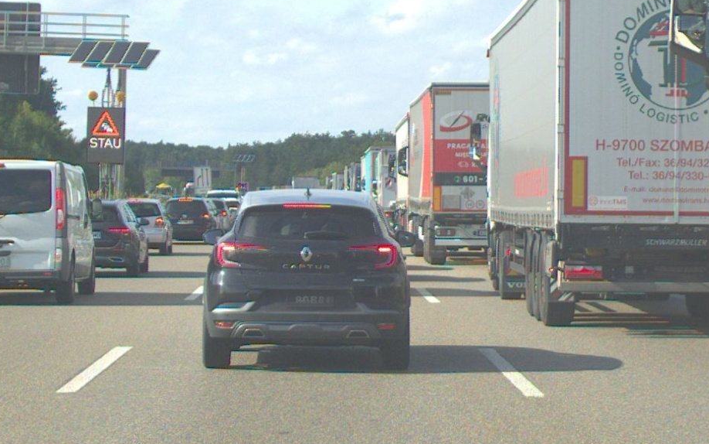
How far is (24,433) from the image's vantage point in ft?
54.6

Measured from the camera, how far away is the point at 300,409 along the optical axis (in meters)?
18.5

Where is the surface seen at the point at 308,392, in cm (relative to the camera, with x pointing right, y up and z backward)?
(-35, -128, -2003)

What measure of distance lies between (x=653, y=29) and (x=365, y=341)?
7.11m

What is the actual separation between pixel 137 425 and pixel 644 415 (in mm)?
3566

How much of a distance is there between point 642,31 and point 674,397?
28.4 feet

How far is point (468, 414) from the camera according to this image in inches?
718

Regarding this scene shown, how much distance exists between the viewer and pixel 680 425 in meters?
17.7

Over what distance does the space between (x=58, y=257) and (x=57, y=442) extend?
19.5 meters

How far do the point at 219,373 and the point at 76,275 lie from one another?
1339 centimetres

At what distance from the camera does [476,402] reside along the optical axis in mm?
19356

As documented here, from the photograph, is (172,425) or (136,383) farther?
(136,383)

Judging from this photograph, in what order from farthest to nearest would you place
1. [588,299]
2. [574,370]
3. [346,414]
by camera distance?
[588,299], [574,370], [346,414]

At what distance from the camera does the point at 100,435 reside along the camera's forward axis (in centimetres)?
1673

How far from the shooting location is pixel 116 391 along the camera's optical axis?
20.0 m

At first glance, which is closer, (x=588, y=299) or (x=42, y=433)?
(x=42, y=433)

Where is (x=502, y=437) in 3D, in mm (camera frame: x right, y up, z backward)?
(934, -1347, -16688)

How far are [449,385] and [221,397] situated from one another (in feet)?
7.55

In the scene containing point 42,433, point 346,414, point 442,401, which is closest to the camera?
point 42,433

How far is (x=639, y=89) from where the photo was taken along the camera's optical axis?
27841 mm

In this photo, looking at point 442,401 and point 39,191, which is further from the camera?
point 39,191

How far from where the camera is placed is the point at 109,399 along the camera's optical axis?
63.2 feet

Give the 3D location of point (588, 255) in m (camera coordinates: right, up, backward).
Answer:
(2.64, -0.38, -29.72)
